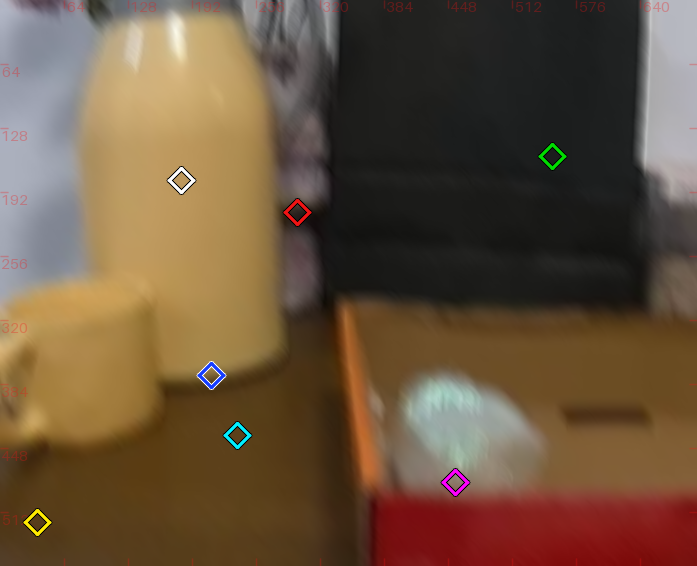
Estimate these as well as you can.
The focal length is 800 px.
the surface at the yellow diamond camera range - 0.351 m.
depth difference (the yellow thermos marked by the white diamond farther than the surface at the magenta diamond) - 0.183 m.
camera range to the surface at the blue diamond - 0.528 m.
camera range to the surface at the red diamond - 0.679 m.
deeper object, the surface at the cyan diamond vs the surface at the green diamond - The surface at the green diamond.
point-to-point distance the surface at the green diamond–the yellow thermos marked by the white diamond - 0.305 m.
